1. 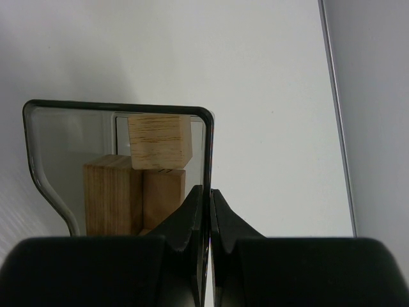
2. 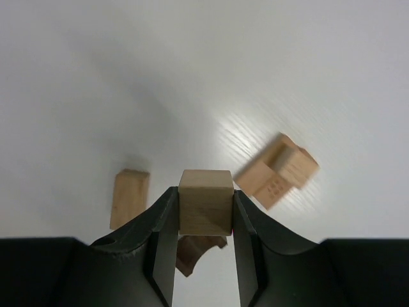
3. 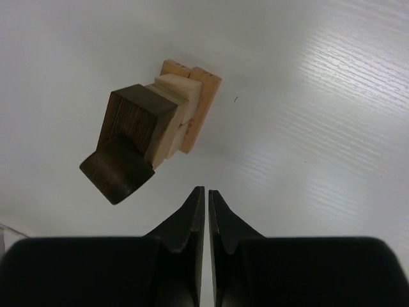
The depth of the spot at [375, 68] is 18.4 cm.
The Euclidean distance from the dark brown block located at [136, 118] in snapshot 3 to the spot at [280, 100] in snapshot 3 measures 12.6 cm.
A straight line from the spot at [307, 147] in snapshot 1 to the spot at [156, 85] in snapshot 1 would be 27.7 cm long.
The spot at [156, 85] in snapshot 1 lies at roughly 24.1 cm from the camera.
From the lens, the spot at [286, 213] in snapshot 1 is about 39.6 cm away.
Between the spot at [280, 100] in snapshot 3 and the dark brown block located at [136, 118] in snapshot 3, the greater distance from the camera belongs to the spot at [280, 100] in snapshot 3.
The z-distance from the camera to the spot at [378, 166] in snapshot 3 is 21.1 cm.
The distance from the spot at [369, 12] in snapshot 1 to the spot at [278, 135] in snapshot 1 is 25.0 cm.
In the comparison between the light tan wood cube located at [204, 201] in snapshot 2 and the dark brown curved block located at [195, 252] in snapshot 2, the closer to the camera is the light tan wood cube.
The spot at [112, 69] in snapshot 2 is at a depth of 26.1 cm.
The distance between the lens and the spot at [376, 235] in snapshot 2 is 30.1 cm.
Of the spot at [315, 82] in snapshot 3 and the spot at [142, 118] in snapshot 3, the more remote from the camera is the spot at [315, 82] in snapshot 3.
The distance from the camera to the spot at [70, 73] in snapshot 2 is 26.0 cm.
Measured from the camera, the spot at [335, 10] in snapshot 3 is 17.6 cm away.
